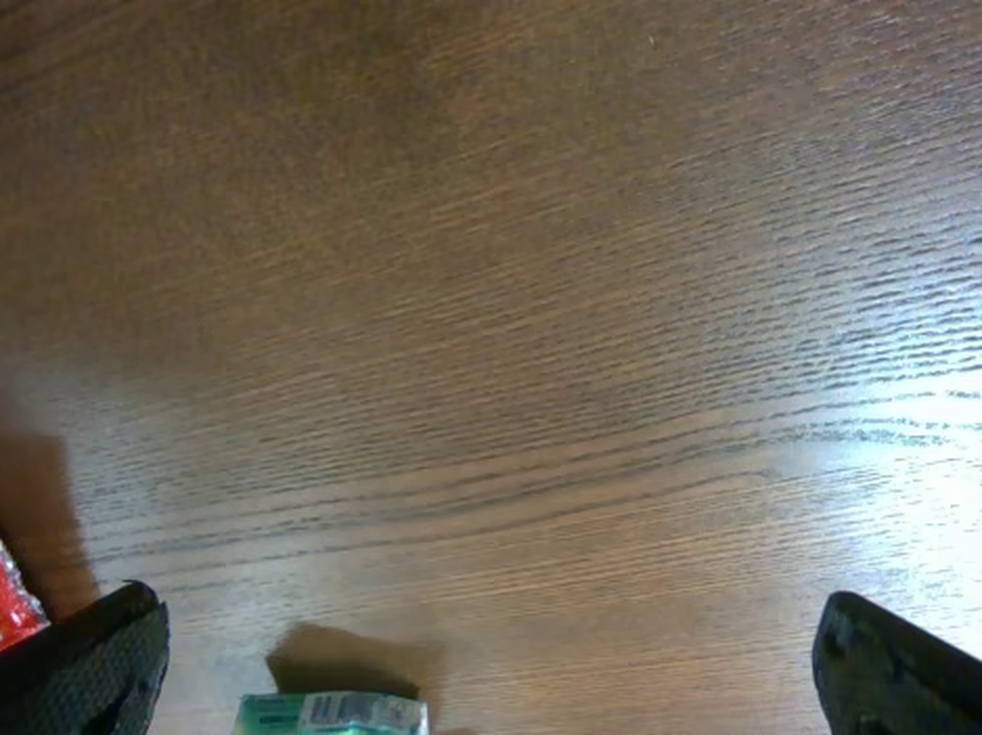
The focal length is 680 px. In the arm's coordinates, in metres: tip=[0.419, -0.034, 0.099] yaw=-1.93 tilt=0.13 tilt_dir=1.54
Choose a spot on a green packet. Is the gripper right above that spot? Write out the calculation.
Green packet: pixel (348, 721)
Spot straight below the gripper: (535, 331)
Gap right in the image ≈ -0.063 m
Gap up in the image ≈ -0.156 m
Image right, in the arm's axes = (cos(yaw), sin(yaw)) = (cos(-1.93), sin(-1.93)) = (-0.352, -0.936)
Image up, in the arm's axes = (-sin(yaw), cos(yaw)) = (0.936, -0.352)
Move = gap right * image right + gap up * image up = -0.063 * (-0.352, -0.936) + (-0.156) * (0.936, -0.352) = (-0.124, 0.114) m
Goal = tip + move = (0.419, -0.034) + (-0.124, 0.114) = (0.295, 0.080) m
Distance to move = sqrt((-0.124)^2 + 0.114^2) = 0.168 m
Lined up (within 0.02 m)? 0.168 >= 0.02, so no
